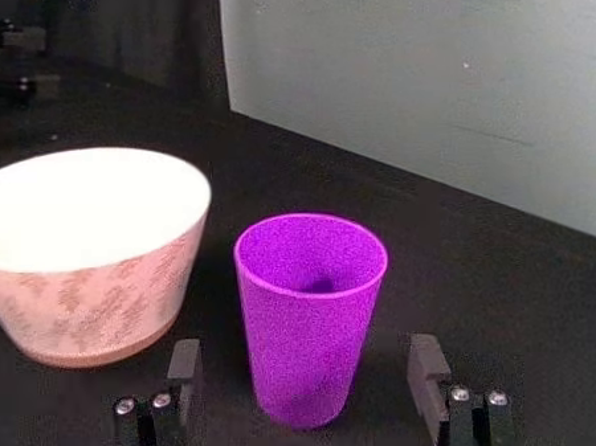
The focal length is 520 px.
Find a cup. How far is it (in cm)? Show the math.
Position in the image: (310, 267)
Edges: (264, 410), (324, 214)
Span in the image = √((324 − 264)² + (410 − 214)²) = 205 px
Physical span ≈ 9.7 cm
Distance = focal length × physical span / span in the image = 520 × 9.7 / 205 = 24.6 cm
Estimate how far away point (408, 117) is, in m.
0.815
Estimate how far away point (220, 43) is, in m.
0.934
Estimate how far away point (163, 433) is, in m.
0.127
